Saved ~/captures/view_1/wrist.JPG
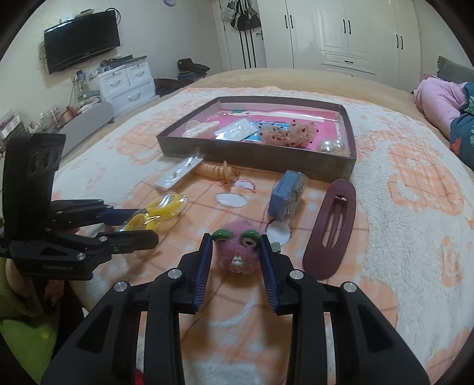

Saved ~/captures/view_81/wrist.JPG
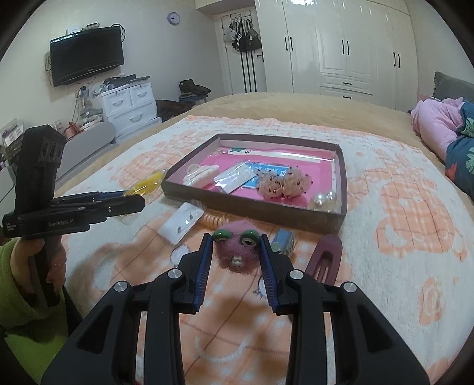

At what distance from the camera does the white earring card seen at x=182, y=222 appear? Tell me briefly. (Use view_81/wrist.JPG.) Looks like 23.2 cm.
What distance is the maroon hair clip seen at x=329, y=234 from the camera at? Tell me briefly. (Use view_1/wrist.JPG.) About 13.4 cm.
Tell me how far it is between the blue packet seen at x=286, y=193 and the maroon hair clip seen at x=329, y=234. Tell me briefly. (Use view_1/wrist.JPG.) Estimated: 5.2 cm.
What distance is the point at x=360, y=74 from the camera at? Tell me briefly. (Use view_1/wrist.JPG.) 158.8 cm, roughly.
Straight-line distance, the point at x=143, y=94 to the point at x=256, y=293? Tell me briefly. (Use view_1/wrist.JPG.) Approximately 177.5 cm.
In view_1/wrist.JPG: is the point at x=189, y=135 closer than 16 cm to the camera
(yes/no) no
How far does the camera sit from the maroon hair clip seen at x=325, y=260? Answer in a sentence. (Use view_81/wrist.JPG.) It's 16.5 cm away.
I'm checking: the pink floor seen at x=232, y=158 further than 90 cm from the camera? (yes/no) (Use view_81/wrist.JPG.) no
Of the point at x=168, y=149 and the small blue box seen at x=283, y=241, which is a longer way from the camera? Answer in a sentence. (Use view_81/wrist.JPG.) The point at x=168, y=149 is deeper.
